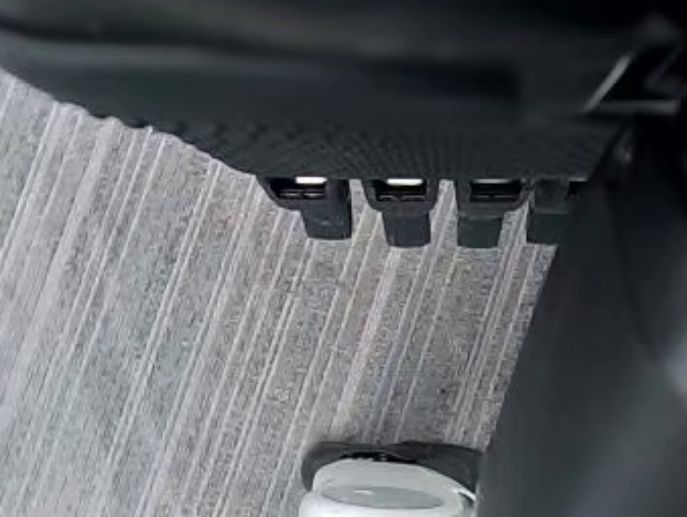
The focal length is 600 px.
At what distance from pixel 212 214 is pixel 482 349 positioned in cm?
30.4

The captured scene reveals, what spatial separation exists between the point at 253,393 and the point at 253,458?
0.213ft

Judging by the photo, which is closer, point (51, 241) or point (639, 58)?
point (639, 58)

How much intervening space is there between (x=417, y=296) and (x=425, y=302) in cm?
1.0

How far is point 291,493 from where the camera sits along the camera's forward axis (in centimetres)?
59.4

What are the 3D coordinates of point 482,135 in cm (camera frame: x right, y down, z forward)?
(1.5, -1.3, 6.7)

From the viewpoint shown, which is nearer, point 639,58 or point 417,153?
point 639,58

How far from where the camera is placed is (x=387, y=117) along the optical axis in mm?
64

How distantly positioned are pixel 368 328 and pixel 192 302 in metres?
0.178

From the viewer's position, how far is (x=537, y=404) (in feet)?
0.227

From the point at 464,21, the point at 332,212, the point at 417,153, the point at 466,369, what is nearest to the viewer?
the point at 464,21

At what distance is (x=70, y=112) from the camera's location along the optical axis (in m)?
0.678

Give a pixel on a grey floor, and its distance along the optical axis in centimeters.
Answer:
(59, 334), 64.4 centimeters

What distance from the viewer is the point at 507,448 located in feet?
0.254

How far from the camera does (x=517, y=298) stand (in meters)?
0.601

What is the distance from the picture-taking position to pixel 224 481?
0.603 metres

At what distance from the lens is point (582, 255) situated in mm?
64

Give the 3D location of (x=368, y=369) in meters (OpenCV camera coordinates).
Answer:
(0.026, 0.112, 0.606)
